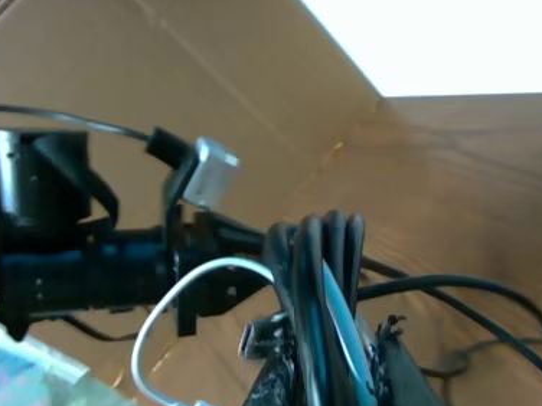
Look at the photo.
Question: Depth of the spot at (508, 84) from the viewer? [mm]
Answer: 651mm.

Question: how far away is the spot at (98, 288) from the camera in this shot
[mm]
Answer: 318mm.

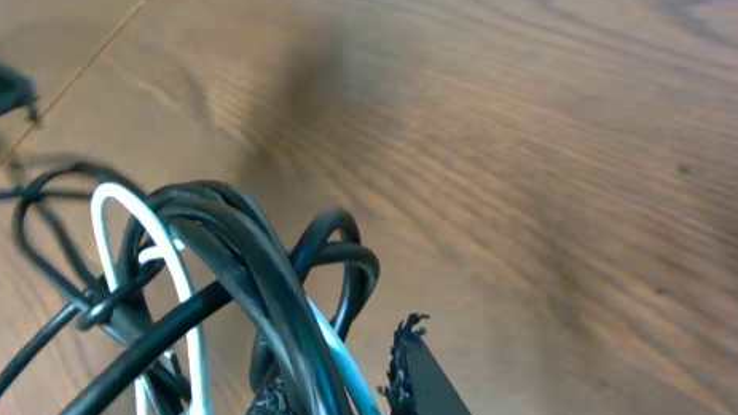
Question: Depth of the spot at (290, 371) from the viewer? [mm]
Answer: 79mm.

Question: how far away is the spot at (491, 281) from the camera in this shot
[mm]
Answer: 340mm.

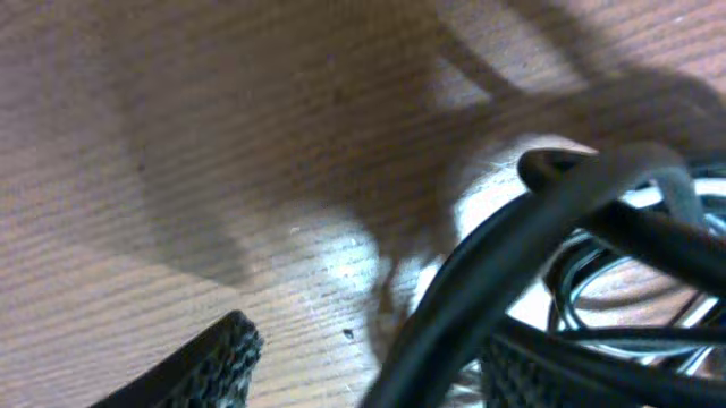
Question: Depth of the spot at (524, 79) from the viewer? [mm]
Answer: 83mm.

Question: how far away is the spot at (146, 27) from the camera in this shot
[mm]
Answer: 75mm.

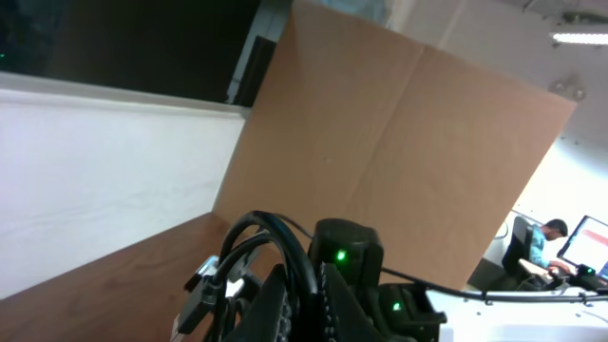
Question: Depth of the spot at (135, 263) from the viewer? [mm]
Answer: 719mm.

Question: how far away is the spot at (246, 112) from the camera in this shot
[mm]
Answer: 993mm.

